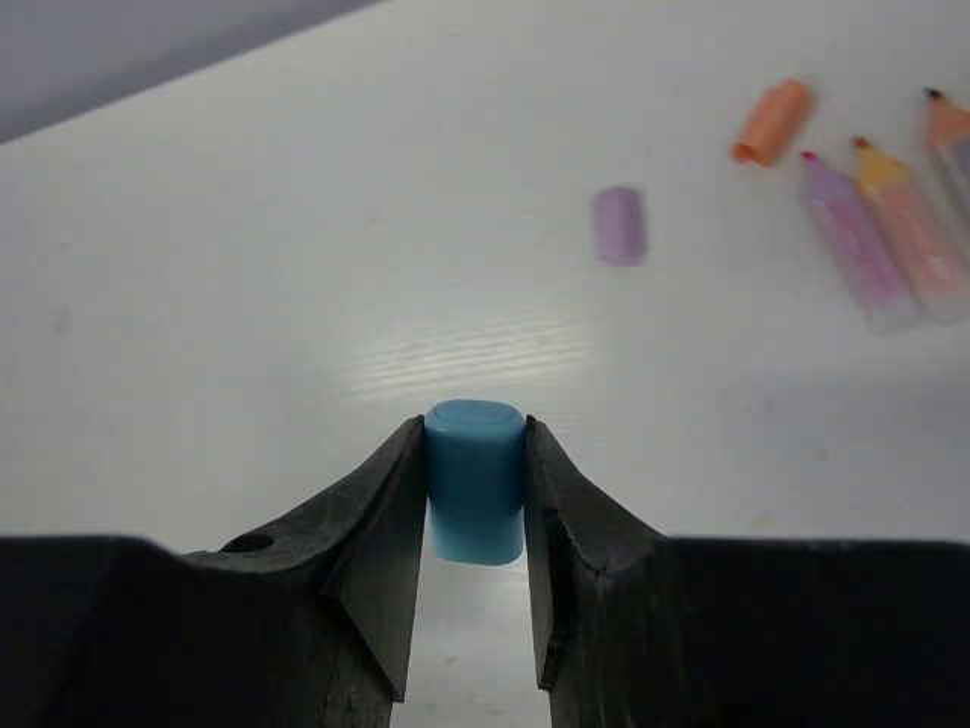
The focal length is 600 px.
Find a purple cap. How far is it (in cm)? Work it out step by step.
Pixel: (617, 205)
Opposite edges: (616, 187), (621, 265)
Span in the image = sqrt((621 - 616)^2 + (265 - 187)^2) = 78 px
Actual span ≈ 4.4 cm
Distance from the camera = focal length * actual span / span in the image = 600 * 4.4 / 78 = 33.8 cm
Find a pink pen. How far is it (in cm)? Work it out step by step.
Pixel: (834, 200)
Opposite edges: (807, 152), (899, 329)
Span in the image = sqrt((899 - 807)^2 + (329 - 152)^2) = 199 px
Actual span ≈ 10.4 cm
Distance from the camera = focal length * actual span / span in the image = 600 * 10.4 / 199 = 31.4 cm
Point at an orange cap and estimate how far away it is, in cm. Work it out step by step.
Pixel: (782, 109)
Opposite edges: (752, 111), (793, 137)
Span in the image = sqrt((793 - 752)^2 + (137 - 111)^2) = 49 px
Actual span ≈ 2.6 cm
Distance from the camera = focal length * actual span / span in the image = 600 * 2.6 / 49 = 31.8 cm
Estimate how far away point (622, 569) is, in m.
0.04
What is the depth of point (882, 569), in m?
0.03
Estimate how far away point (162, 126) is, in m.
0.47
